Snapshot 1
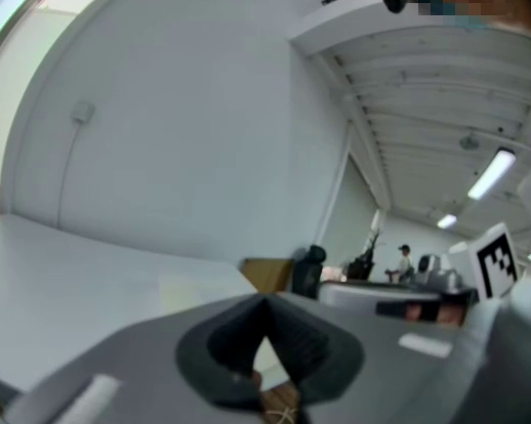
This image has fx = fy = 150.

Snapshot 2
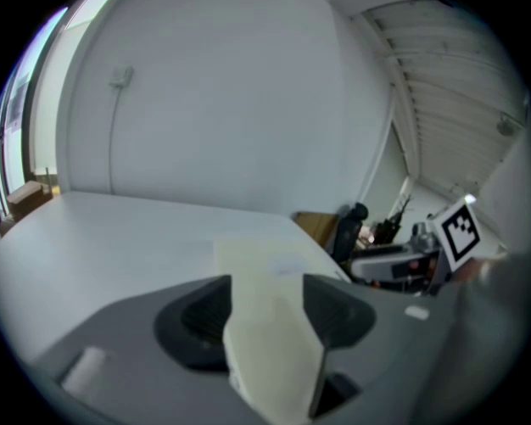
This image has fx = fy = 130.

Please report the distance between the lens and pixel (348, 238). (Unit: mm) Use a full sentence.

The depth of pixel (348, 238) is 1151 millimetres.

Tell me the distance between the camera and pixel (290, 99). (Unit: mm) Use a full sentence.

Relative to the camera, pixel (290, 99) sits at a depth of 494 millimetres.

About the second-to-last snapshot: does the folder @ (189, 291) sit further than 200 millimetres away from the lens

Yes.

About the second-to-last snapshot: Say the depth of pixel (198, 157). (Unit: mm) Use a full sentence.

The distance from the camera to pixel (198, 157) comes out to 688 millimetres.

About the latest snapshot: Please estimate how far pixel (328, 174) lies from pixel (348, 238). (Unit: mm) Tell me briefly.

Straight-line distance, pixel (328, 174) to pixel (348, 238): 730 millimetres.

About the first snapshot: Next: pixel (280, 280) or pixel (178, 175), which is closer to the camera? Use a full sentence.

Of pixel (280, 280) and pixel (178, 175), the one in front from the camera's view is pixel (178, 175).

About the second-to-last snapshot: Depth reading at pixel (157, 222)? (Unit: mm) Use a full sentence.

The range from the camera to pixel (157, 222) is 632 millimetres.

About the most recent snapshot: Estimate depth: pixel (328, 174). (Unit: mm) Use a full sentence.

From where the picture was taken, pixel (328, 174) is about 841 millimetres away.

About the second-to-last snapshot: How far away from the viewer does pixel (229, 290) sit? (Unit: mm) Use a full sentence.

Pixel (229, 290) has a depth from the camera of 434 millimetres.

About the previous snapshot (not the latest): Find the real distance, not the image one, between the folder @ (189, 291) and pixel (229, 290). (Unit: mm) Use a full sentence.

A straight line from the folder @ (189, 291) to pixel (229, 290) would be 123 millimetres long.

